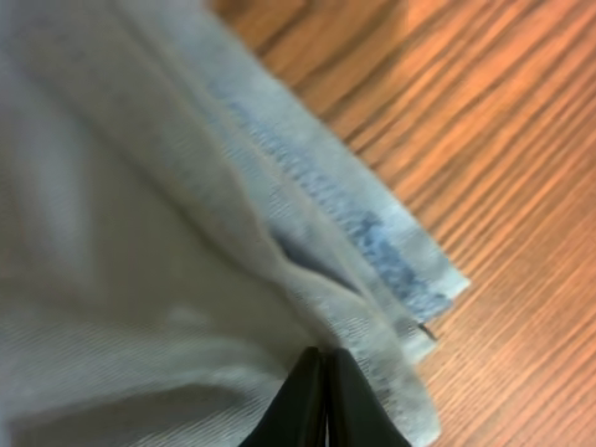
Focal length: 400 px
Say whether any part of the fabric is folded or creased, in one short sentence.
Yes, the fabric has folds in it.
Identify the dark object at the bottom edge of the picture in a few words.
The tip of a black gripper
Distance from camera to pixel column 428, row 191: does it exceed 0.2 m?
no
Determine whether pixel column 232, row 320 or pixel column 130, row 128 is closer to the camera.
pixel column 130, row 128
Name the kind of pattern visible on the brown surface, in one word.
Woodgrain
The point at pixel column 118, row 224 — depth (metres)? Roughly is fine. Number only.
0.08
